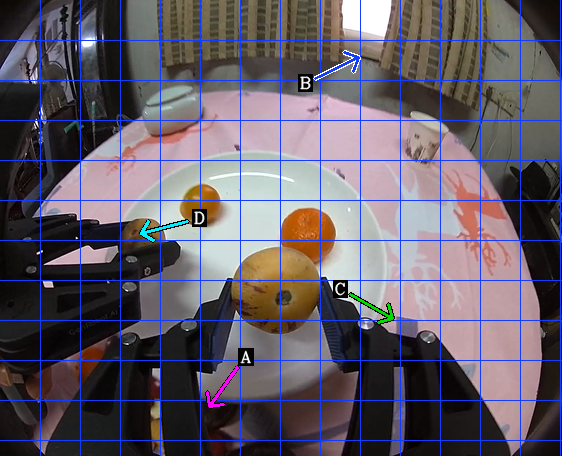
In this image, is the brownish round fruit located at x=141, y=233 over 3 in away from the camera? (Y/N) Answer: Y
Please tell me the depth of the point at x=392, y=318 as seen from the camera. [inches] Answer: 6.2 in
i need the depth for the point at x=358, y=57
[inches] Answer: 25.6 in
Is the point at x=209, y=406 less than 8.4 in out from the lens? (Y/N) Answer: Y
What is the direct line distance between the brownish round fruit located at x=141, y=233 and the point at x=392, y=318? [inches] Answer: 8.4 in
